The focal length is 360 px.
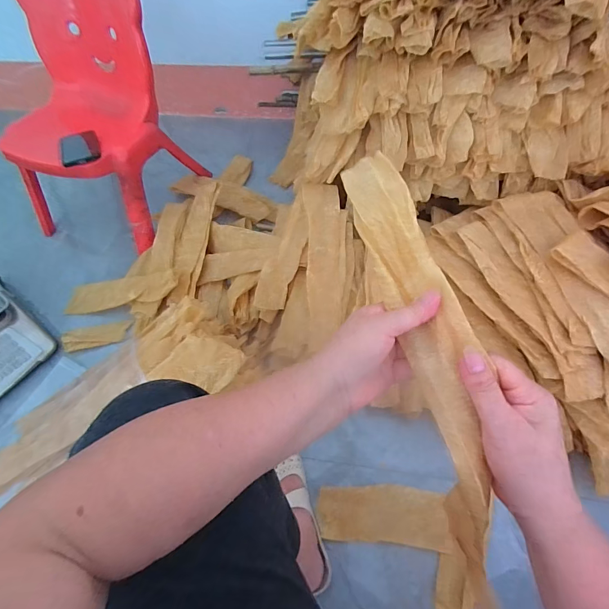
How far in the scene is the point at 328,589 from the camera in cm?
60.9

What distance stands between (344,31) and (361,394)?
709 mm

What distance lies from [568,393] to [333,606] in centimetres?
51.8

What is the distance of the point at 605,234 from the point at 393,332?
2.134 ft

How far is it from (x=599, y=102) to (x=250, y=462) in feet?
2.894

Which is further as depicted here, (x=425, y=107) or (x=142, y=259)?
(x=142, y=259)

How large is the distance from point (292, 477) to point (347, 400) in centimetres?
41.4

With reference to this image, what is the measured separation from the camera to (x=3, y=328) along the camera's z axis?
78.9 centimetres

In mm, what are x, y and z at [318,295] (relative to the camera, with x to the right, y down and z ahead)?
(30, -21, 744)

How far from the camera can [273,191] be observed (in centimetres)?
110.4

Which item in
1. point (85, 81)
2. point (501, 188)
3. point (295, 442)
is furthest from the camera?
point (85, 81)

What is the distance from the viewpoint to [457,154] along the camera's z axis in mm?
705

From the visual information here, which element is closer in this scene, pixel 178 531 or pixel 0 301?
pixel 178 531

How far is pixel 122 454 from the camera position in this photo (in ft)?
0.773

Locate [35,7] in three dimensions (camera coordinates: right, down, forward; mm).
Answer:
(-614, -682, 788)

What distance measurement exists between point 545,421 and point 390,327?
12.6 centimetres

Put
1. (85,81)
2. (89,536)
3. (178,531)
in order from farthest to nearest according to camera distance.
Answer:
(85,81)
(178,531)
(89,536)

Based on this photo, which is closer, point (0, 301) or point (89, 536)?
point (89, 536)

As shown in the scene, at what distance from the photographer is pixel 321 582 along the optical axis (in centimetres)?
57.3

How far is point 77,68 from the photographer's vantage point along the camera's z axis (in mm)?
867

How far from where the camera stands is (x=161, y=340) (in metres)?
0.633

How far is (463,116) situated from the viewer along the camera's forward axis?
69.5 cm

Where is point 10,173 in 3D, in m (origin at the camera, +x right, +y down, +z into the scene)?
(-1.047, -0.468, 1.247)
